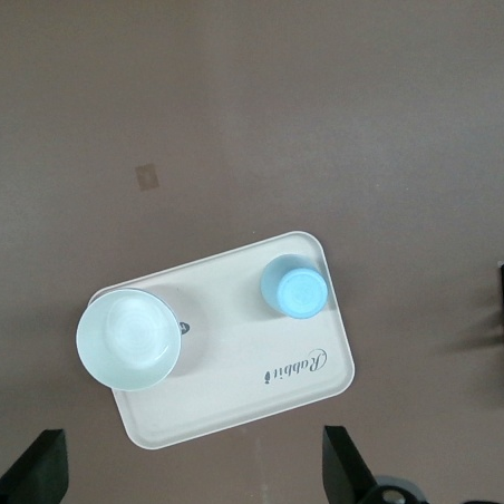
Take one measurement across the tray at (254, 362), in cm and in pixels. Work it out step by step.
Physical span ≈ 22.0 cm
Opposite edges: (199, 260), (248, 422)
Span in the image = √((248 − 199)² + (422 − 260)²) = 169 px
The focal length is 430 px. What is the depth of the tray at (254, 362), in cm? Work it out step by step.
Distance from the camera = focal length × physical span / span in the image = 430 × 22.0 / 169 = 56.0 cm
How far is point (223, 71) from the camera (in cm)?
52.1
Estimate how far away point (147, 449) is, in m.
0.566
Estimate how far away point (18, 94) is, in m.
0.515
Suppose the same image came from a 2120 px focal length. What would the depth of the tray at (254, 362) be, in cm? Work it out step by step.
Distance from the camera = focal length × physical span / span in the image = 2120 × 22.0 / 169 = 276.0 cm
